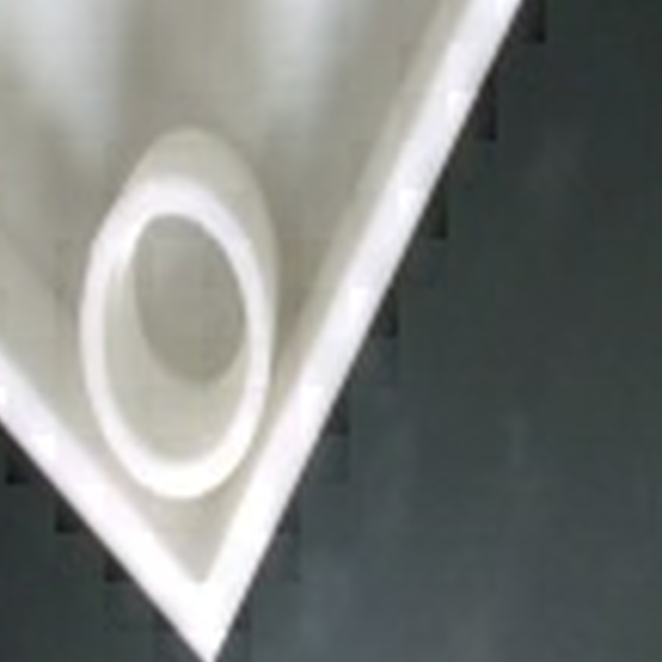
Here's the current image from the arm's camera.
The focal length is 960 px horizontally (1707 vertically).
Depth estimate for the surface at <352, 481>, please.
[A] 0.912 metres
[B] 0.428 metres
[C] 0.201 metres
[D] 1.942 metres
C
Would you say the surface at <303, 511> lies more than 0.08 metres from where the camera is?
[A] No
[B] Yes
B
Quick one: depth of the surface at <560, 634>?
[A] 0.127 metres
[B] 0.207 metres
B
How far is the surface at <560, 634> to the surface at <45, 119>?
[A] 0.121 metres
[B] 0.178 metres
A
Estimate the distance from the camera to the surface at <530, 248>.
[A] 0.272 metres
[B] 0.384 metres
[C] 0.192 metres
C
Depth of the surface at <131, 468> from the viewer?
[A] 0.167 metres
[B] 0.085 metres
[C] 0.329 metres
A
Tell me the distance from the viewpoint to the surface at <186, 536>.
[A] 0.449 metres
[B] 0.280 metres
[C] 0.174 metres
C
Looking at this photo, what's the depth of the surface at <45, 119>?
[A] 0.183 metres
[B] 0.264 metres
A
